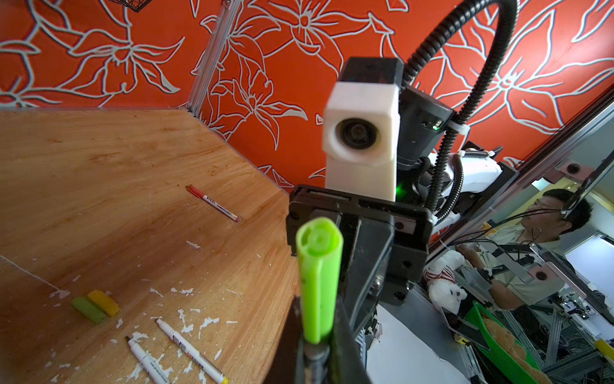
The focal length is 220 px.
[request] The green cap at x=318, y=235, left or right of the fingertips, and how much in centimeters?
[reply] 0.2 centimetres to the right
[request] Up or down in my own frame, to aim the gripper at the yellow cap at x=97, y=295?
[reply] Down
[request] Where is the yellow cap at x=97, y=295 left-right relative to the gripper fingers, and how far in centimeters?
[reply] 28.6 centimetres to the left
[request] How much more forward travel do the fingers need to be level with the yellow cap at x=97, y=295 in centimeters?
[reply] About 13.8 centimetres
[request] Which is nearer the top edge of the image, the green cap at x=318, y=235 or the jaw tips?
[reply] The green cap at x=318, y=235
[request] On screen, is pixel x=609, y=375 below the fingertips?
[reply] Yes
